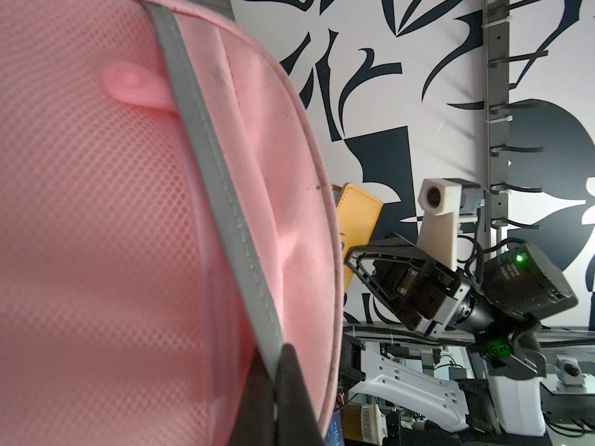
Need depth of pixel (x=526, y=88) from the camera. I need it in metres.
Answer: 0.550 m or so.
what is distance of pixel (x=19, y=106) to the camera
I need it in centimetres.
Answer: Approximately 5.9 cm.
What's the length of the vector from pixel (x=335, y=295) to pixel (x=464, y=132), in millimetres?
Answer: ~629 mm
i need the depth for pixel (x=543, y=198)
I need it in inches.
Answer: Its depth is about 24.9 in.
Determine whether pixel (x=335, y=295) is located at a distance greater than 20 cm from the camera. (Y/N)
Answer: N.
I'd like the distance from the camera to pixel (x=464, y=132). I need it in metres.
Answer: About 0.607 m from the camera.
